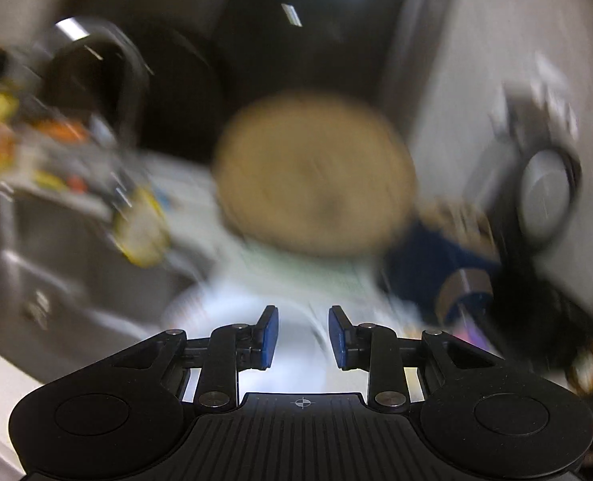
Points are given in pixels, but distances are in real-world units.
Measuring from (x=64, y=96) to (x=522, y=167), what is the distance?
1.274 m

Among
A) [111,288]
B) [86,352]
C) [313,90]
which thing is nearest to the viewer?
[86,352]

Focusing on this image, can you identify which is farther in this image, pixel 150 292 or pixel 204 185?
pixel 204 185

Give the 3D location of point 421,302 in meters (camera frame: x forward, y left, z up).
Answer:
(0.483, -0.217, -0.109)

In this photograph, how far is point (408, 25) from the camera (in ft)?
1.820

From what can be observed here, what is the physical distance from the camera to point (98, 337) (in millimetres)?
492

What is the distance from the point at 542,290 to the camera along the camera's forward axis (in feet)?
1.359

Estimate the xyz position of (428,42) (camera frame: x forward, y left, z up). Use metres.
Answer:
(0.544, -0.311, 0.471)

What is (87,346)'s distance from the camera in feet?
1.522

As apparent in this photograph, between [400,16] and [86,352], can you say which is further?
[400,16]

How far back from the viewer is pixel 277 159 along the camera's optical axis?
0.571 metres

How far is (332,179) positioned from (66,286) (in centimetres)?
66.0

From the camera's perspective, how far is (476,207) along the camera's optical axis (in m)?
0.652

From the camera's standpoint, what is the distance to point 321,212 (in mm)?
579

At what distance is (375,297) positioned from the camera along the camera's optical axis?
57.3cm

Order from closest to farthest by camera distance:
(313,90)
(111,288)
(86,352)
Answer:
1. (86,352)
2. (111,288)
3. (313,90)

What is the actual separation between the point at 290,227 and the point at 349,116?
25.5 cm

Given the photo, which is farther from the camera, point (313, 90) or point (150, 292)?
point (313, 90)

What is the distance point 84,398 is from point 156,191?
0.643 metres

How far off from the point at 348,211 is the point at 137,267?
1.398 feet

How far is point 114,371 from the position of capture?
2.49 inches

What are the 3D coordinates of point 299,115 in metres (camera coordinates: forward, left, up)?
(0.561, -0.005, 0.251)

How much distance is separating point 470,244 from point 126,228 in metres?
0.606
